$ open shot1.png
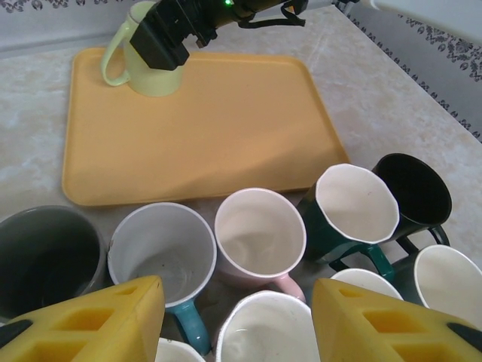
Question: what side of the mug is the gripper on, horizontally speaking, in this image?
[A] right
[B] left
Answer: A

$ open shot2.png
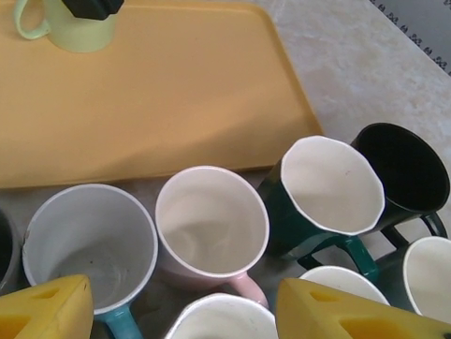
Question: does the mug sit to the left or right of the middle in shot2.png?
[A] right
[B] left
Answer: B

